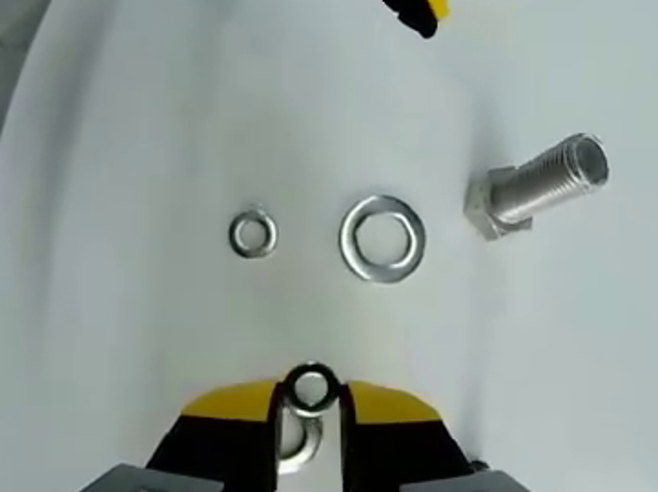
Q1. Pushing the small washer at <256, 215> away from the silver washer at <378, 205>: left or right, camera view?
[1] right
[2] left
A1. [2]

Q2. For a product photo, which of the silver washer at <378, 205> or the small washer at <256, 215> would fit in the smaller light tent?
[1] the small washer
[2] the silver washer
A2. [1]

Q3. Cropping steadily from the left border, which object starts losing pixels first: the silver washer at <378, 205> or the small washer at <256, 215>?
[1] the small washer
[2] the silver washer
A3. [1]

